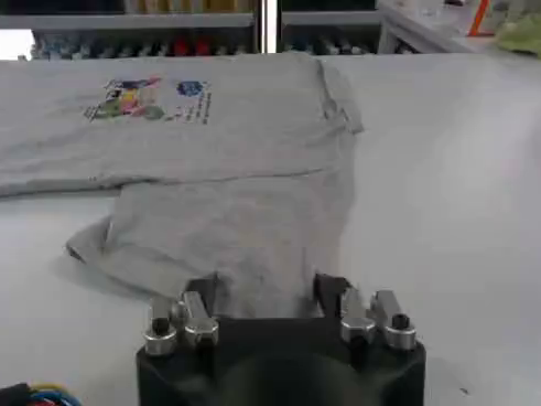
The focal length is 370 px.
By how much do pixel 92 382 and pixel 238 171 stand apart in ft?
0.62

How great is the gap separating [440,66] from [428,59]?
0.115 feet

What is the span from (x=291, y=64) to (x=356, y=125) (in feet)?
0.62

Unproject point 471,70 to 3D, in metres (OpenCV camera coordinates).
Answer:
(0.289, -0.191, 0.533)

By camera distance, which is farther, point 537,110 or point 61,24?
point 61,24

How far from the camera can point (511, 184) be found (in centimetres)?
31.4

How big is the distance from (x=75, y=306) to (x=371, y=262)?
0.605 ft

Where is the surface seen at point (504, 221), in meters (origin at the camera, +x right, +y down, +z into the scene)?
(0.175, 0.014, 0.277)

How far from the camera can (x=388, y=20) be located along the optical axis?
1155 mm

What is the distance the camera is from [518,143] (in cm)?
37.0

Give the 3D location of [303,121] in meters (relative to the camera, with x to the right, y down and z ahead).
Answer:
(0.034, -0.085, 0.387)

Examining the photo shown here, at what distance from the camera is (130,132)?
35.5cm

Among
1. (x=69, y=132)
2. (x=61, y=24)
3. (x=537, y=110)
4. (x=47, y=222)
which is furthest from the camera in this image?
(x=61, y=24)

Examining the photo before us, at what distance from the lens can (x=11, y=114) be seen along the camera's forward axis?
1.233 ft

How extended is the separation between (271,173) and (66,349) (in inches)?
7.60

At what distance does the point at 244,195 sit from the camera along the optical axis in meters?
0.29

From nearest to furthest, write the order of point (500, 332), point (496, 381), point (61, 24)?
point (496, 381) < point (500, 332) < point (61, 24)

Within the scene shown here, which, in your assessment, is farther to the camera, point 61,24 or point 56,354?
point 61,24

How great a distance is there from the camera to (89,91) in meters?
0.43

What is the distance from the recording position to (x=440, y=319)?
0.21 m

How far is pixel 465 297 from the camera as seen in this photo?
0.22 metres

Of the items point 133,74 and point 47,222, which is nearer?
point 47,222

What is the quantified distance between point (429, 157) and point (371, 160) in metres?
0.06
